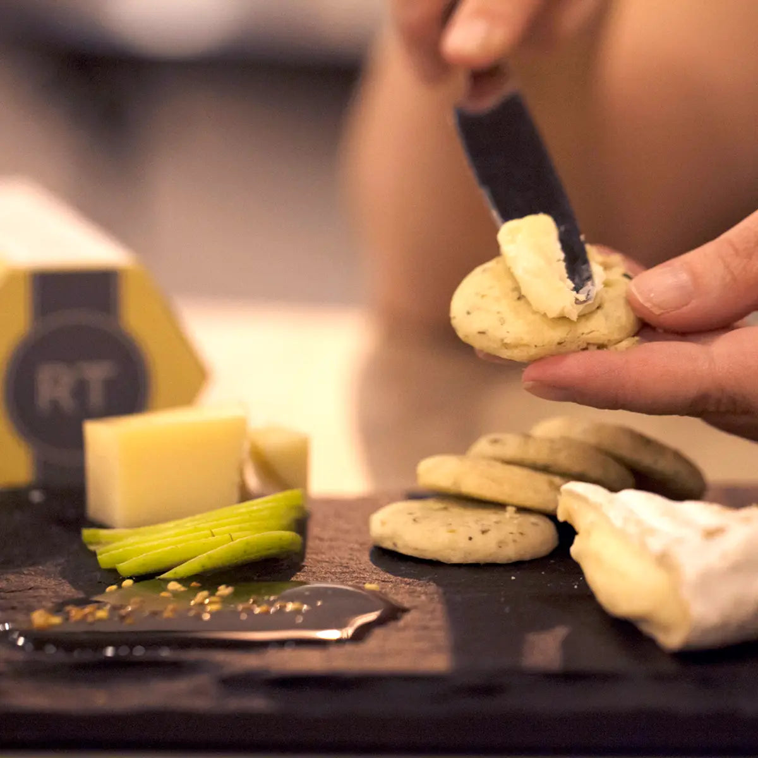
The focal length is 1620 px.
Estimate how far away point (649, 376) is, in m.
0.396
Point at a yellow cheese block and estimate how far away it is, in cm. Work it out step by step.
Location: (163, 463)
Edges: (87, 484), (243, 444)
Apparent size = sqrt((243 - 87)**2 + (484 - 444)**2) = 161 px
Physical size ~ 4.4 cm
Distance from the camera = focal length * physical size / apparent size = 1620 * 4.4 / 161 = 44.3 cm
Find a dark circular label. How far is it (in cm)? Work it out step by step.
Location: (72, 380)
Edges: (23, 436), (119, 327)
Apparent size = sqrt((119 - 23)**2 + (436 - 327)**2) = 145 px
Physical size ~ 4.8 cm
Distance from the camera = focal length * physical size / apparent size = 1620 * 4.8 / 145 = 53.6 cm
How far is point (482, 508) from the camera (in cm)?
42.1
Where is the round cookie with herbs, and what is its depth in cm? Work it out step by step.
Location: (532, 329)
Edges: (450, 314), (638, 319)
Apparent size = sqrt((638 - 450)**2 + (319 - 314)**2) = 188 px
Physical size ~ 4.8 cm
Distance from the camera = focal length * physical size / apparent size = 1620 * 4.8 / 188 = 41.4 cm
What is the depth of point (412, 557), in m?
0.414
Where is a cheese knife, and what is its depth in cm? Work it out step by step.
Location: (522, 179)
Edges: (481, 114), (594, 295)
Apparent size = sqrt((594 - 481)**2 + (295 - 114)**2) = 213 px
Physical size ~ 5.8 cm
Distance from the camera = focal length * physical size / apparent size = 1620 * 5.8 / 213 = 44.1 cm
